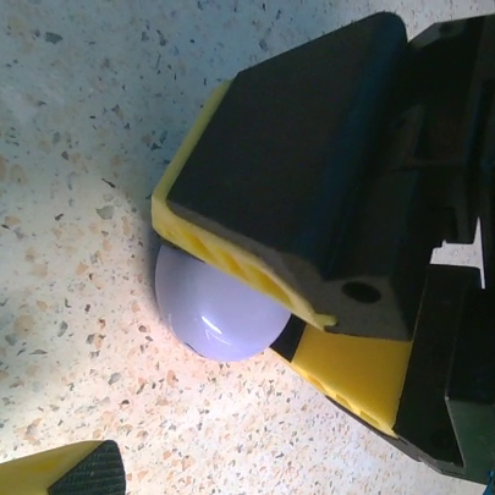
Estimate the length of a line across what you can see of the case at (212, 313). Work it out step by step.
Actual span: about 3.9 cm
Endpoints: (154, 281), (269, 345)
Span in the image = sqrt((269 - 154)^2 + (345 - 281)^2) = 132 px
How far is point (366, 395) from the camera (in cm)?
14.1
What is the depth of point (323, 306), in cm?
7.8
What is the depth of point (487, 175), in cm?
7.2
